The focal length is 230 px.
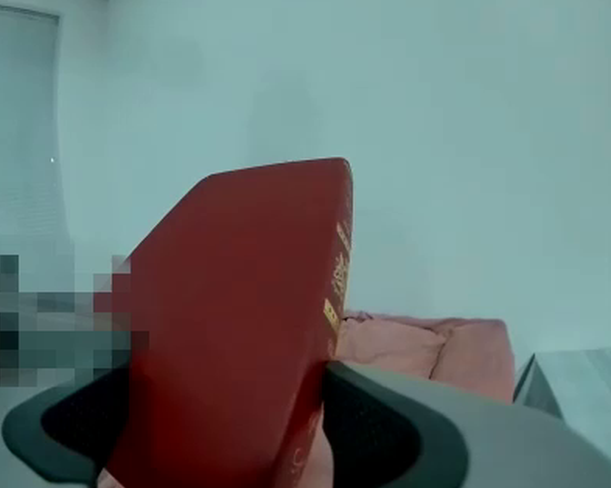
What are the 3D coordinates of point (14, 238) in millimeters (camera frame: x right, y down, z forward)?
(-1199, -35, 500)

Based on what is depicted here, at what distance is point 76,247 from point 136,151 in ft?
1.883

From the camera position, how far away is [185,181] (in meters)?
0.739

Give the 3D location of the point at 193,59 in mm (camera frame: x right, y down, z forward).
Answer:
(-346, -665, 642)

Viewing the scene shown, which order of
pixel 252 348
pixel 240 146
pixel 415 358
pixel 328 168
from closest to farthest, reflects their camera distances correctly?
pixel 252 348 < pixel 328 168 < pixel 415 358 < pixel 240 146

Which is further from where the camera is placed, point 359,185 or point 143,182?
point 143,182

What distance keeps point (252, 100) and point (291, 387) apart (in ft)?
2.386

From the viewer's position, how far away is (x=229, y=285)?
0.334 ft

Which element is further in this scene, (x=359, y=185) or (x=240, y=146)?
(x=240, y=146)

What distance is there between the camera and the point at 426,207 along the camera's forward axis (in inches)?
20.95

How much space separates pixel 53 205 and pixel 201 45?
38.06 inches

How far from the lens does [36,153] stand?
22.40 inches

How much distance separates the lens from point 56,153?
662mm

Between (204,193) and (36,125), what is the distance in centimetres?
129.8

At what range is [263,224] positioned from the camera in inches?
4.89

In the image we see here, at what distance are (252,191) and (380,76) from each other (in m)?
0.551

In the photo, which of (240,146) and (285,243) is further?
(240,146)

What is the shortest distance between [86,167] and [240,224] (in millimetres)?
1300

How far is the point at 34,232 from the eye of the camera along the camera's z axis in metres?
0.589

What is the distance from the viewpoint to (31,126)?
0.528 m

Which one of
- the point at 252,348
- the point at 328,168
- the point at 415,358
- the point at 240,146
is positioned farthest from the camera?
the point at 240,146

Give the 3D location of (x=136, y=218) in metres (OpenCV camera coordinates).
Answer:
(-0.747, -0.124, 0.863)

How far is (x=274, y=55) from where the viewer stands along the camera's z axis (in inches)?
22.28
